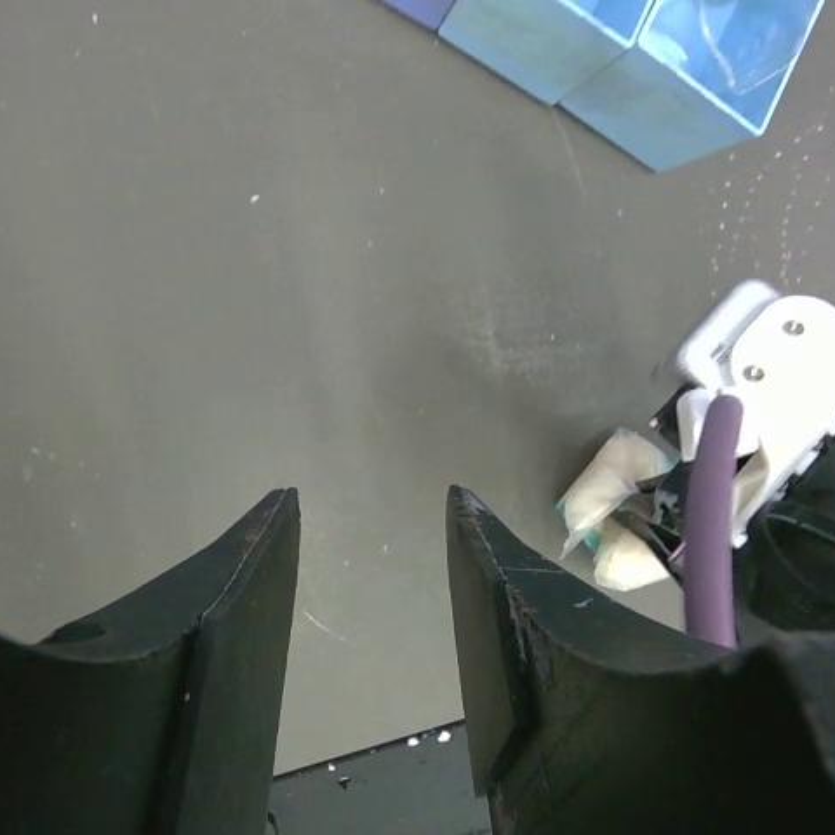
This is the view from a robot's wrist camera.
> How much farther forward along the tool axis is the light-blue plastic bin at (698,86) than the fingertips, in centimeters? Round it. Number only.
22
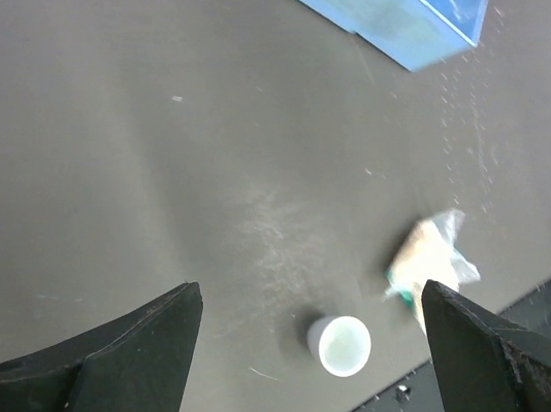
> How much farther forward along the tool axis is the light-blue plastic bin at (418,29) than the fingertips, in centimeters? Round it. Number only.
25
